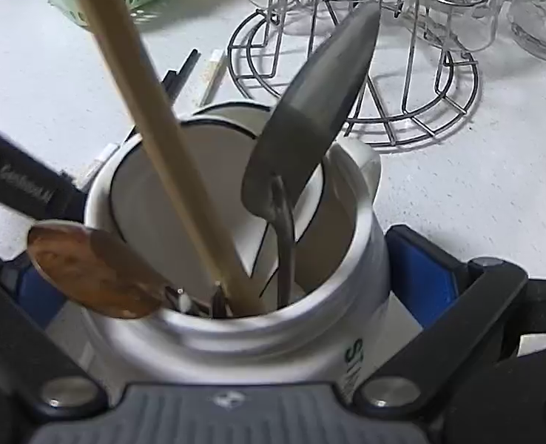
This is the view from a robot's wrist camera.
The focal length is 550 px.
Under 27 centimeters from the camera, the point at (378, 58)? (yes/no)
no

Under 20 centimeters from the camera, the point at (327, 12)? (yes/no)
no

Under 6 centimeters from the camera, the point at (172, 368)? (yes/no)
no

